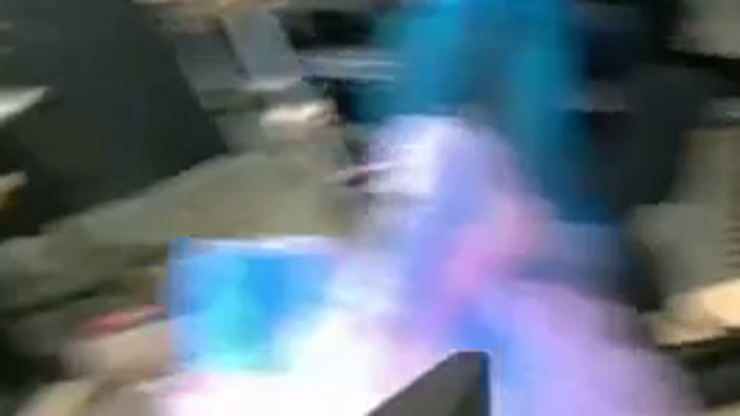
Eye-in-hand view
Estimate the camera's range to the spot at pixel x=562, y=87.
Answer:
0.25 m
Where along the depth axis is the spot at pixel x=180, y=166, counting from the camera?
Answer:
5.05 m
Do you think the spot at pixel x=34, y=342 or the spot at pixel x=51, y=238 is closer to the camera?
Answer:
the spot at pixel x=34, y=342
how far past the spot at pixel x=638, y=152 is the spot at pixel x=138, y=87, depth-wise
Answer:
4.68 m
Let me check the distance from the spot at pixel x=157, y=210 to the spot at pixel x=562, y=87.
Answer:
4.91 m
